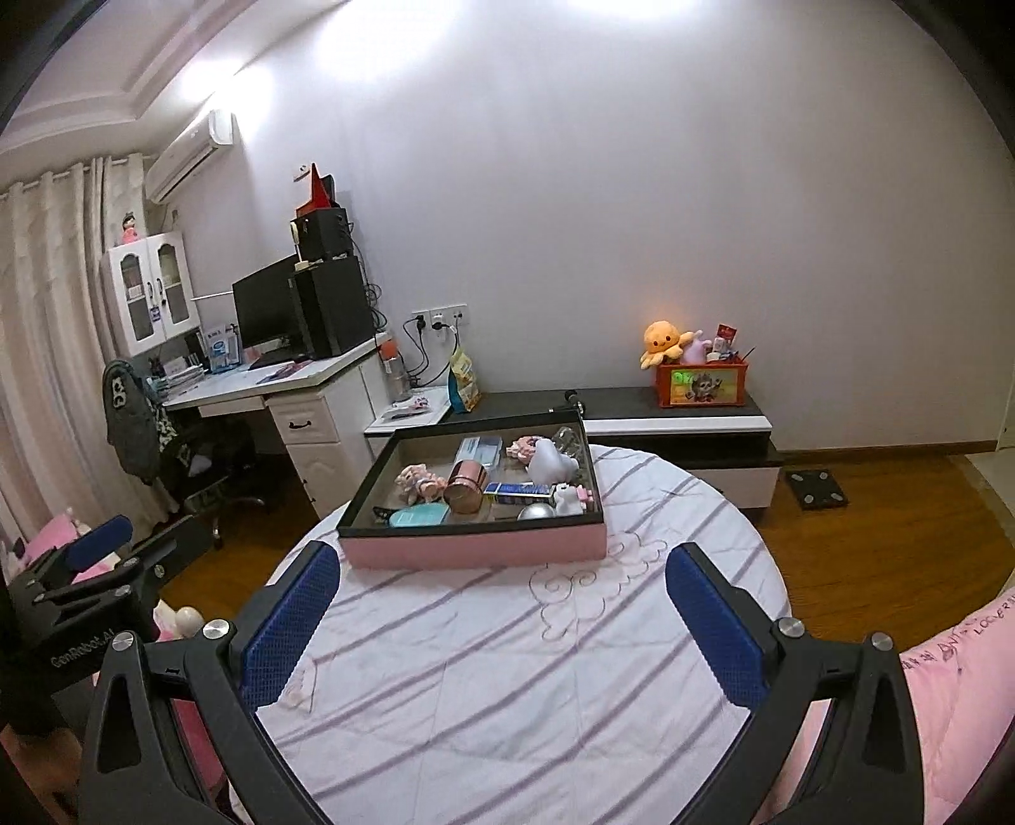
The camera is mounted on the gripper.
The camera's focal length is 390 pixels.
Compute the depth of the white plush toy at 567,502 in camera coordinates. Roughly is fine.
385 mm
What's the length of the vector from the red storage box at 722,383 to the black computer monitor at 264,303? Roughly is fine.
1991 mm
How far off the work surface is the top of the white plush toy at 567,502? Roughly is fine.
56 mm
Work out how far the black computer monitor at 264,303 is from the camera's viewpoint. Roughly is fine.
1553 mm
